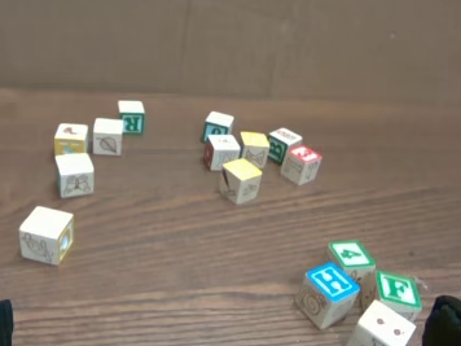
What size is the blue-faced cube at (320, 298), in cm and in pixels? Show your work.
Physical span: about 4.3 cm
Edge pixels: (305, 314), (346, 273)
Span in the image = sqrt((346 - 305)^2 + (314 - 273)^2) = 58 px
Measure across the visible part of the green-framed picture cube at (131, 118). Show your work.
Physical span: about 3.9 cm
Edge pixels: (130, 101), (133, 134)
Span in the image = sqrt((133 - 130)^2 + (134 - 101)^2) = 33 px
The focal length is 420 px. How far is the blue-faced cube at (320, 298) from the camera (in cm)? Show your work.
Depth = focal length * physical span / span in the image = 420 * 4.3 / 58 = 31.1 cm
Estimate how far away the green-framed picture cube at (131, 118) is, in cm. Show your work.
Depth = focal length * physical span / span in the image = 420 * 3.9 / 33 = 49.6 cm
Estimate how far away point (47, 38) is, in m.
0.558
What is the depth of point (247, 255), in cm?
36.1
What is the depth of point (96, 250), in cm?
34.0
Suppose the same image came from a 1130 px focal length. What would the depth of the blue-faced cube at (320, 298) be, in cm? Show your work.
Depth = focal length * physical span / span in the image = 1130 * 4.3 / 58 = 83.8 cm
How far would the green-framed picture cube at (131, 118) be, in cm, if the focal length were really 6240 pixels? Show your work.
Depth = focal length * physical span / span in the image = 6240 * 3.9 / 33 = 737.5 cm
